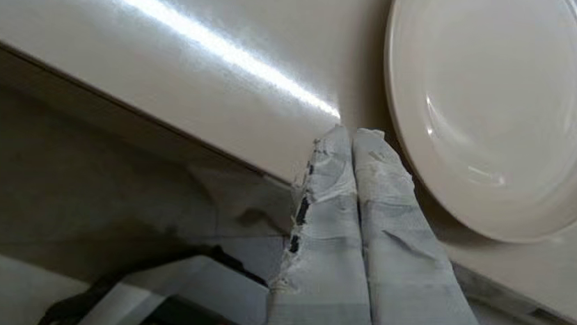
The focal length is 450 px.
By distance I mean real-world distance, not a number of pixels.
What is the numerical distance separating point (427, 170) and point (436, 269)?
0.495ft

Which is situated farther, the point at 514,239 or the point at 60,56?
the point at 514,239

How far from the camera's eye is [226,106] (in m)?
0.216

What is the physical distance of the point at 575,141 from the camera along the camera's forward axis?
29.1cm

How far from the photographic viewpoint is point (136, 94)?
0.660 ft

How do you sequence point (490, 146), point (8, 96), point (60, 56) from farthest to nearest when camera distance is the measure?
point (8, 96) → point (490, 146) → point (60, 56)

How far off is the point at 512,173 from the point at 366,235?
0.216m

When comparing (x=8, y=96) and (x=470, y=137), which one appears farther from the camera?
(x=8, y=96)

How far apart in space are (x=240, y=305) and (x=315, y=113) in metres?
0.759

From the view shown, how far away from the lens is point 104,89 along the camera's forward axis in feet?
0.646

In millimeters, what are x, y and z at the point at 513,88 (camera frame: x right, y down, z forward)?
(141, -47, 276)

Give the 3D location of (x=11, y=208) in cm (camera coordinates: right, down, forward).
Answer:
(-58.2, 9.8, 98.3)

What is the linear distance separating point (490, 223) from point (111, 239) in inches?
37.86

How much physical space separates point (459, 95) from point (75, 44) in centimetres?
19.8

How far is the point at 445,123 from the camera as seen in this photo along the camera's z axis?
0.254 meters

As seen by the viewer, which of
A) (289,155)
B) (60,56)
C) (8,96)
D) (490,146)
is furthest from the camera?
(8,96)

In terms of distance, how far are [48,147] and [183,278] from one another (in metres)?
0.427

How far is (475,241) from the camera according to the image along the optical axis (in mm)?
271

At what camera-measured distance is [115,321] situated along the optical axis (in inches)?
32.54

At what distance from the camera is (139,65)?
0.662 ft

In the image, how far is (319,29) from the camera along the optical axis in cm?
23.1

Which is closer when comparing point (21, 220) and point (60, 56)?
point (60, 56)

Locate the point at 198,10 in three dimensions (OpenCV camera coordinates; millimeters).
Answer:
(-40, -69, 210)
